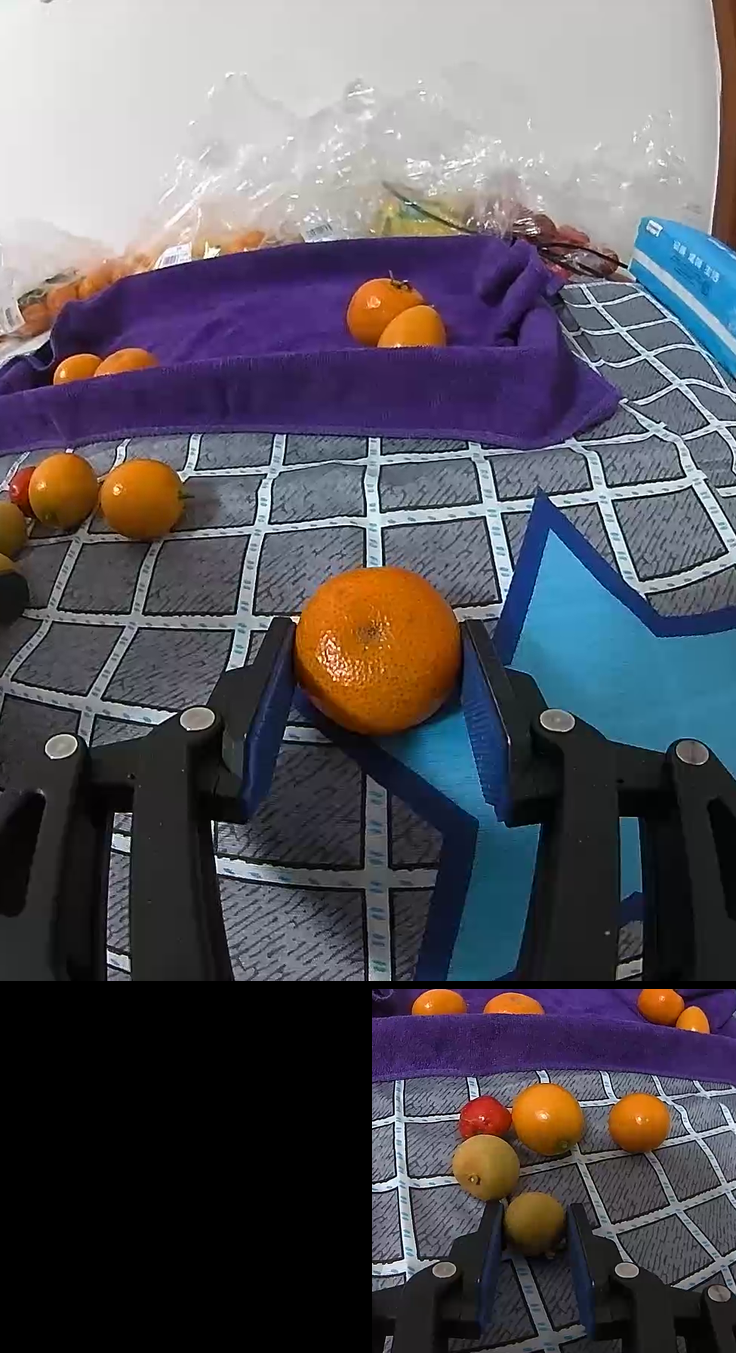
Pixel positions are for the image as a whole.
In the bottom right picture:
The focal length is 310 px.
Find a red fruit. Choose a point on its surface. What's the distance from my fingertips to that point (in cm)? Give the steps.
Where the fingertips would meet: pixel (532, 1214), depth ≈ 13.1 cm
Red fruit: pixel (485, 1117), depth ≈ 13.5 cm
Forward = object depth − fingertip depth = 13.5 − 13.1 = 0.4 cm
Right of the fingertips ≈ -2.1 cm
Down from the fingertips ≈ -4.2 cm
Distance = √(forward² + right² + down²) = √(0.4² + (-2.1)² + (-4.2)²) = 4.7 cm
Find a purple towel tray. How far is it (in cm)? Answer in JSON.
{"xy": [519, 1051], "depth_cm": 17.4}
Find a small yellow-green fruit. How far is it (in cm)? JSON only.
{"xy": [534, 1223], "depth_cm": 10.6}
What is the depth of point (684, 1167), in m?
0.158
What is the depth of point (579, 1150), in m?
0.154
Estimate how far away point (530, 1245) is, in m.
0.106
